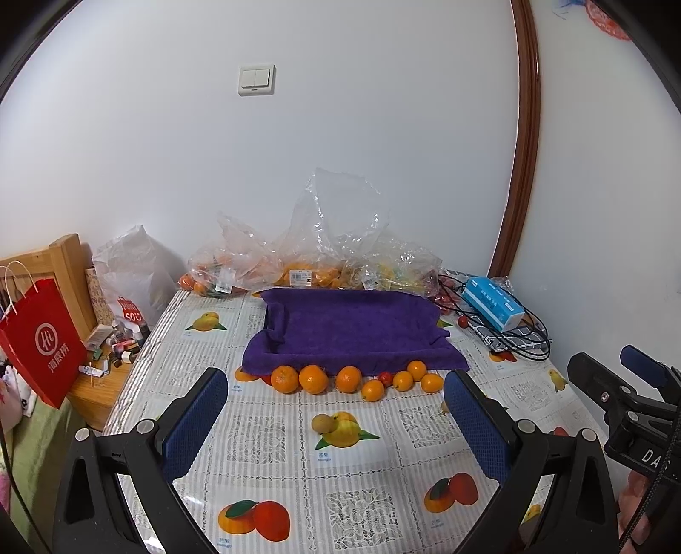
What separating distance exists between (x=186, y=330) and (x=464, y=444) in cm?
52.6

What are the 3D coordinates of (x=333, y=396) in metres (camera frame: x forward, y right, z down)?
(0.376, -0.004, 0.151)

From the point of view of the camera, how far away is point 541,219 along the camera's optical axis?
580 mm

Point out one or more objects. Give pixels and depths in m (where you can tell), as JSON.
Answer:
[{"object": "tablecloth", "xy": [349, 503], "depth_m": 0.233}, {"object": "purple towel-lined tray", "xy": [353, 328], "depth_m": 0.517}, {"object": "red paper bag", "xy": [41, 345]}, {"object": "blue tissue box", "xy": [492, 303], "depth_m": 0.542}, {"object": "small brownish fruit", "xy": [320, 423], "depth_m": 0.313}]

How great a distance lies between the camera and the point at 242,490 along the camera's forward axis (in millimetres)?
229

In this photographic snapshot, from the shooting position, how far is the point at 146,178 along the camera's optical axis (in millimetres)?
531

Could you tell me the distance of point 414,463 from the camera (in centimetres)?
27.9

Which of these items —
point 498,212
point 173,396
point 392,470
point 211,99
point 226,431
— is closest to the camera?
point 392,470

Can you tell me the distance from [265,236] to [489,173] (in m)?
0.692

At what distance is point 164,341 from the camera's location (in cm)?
41.9

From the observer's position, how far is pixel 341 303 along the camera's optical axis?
1.892ft

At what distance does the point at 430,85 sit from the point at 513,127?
0.312 m

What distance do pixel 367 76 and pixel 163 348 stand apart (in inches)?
29.94

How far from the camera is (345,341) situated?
19.01 inches

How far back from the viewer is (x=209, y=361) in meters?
0.401

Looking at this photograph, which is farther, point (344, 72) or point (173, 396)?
point (344, 72)

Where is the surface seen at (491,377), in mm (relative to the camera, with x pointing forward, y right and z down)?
(419, 299, 156)

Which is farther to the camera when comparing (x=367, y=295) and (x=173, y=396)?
(x=367, y=295)
